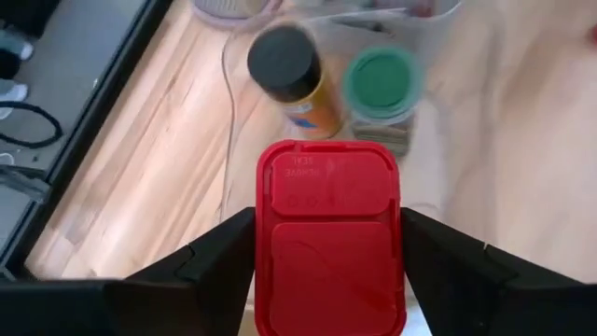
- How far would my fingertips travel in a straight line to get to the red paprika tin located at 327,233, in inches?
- 0.6 inches
